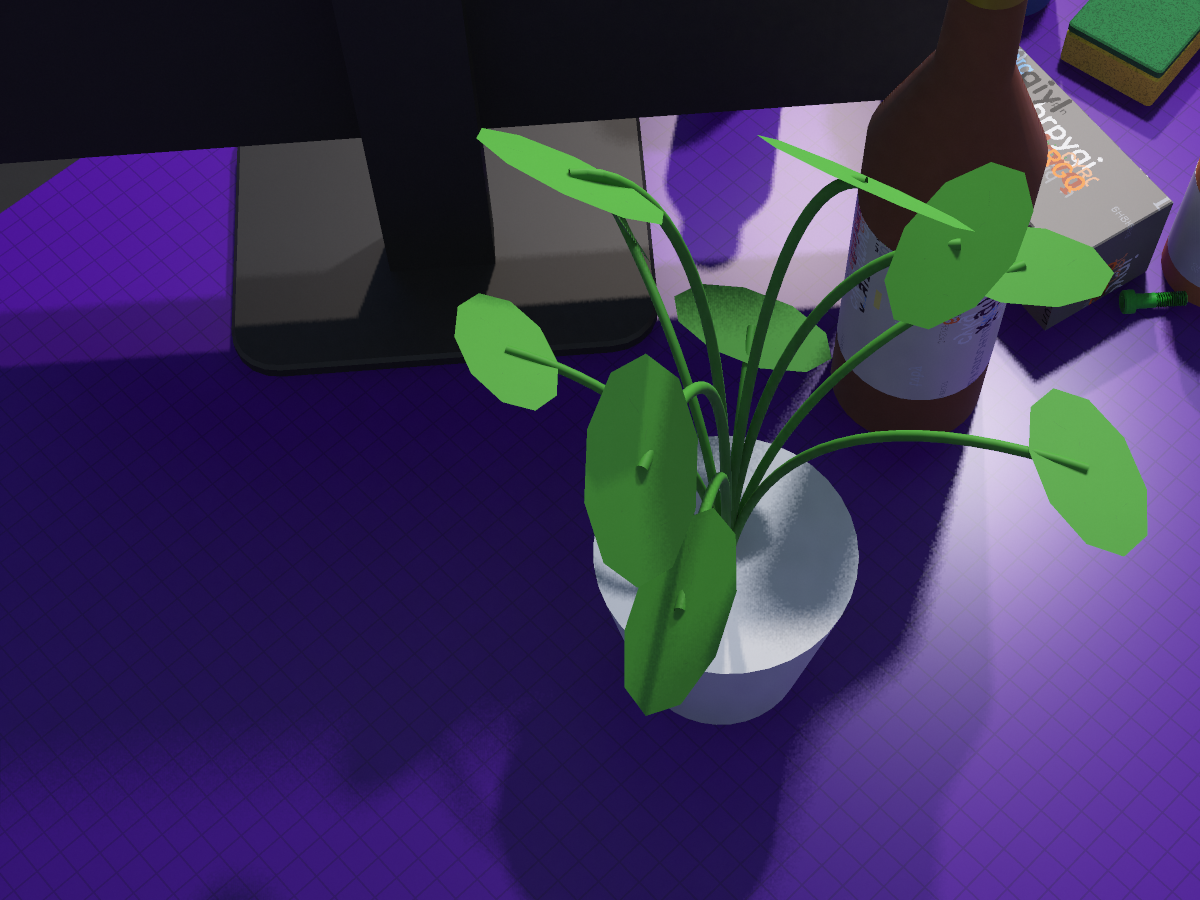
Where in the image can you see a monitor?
(424, 141)

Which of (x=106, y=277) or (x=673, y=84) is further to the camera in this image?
(x=106, y=277)

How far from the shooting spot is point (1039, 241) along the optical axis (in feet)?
2.289

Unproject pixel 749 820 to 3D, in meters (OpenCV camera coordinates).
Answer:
(0.067, 0.166, 0.842)

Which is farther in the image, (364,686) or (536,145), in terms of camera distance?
(364,686)

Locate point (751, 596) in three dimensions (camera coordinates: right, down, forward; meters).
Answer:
(0.063, 0.061, 0.785)

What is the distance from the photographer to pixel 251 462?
36.98 inches

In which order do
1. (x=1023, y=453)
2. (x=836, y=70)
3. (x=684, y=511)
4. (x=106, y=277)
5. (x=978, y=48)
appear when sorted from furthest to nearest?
(x=106, y=277), (x=836, y=70), (x=978, y=48), (x=1023, y=453), (x=684, y=511)

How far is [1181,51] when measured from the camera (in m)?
1.016

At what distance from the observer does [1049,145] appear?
94.7cm

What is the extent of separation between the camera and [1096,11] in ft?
3.376

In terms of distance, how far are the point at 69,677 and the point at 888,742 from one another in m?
0.383

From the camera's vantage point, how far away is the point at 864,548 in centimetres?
90.7

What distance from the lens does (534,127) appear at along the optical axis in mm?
1026

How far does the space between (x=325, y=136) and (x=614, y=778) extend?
341mm

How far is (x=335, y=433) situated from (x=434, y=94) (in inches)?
7.28

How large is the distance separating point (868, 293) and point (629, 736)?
229 millimetres

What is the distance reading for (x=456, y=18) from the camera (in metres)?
0.820
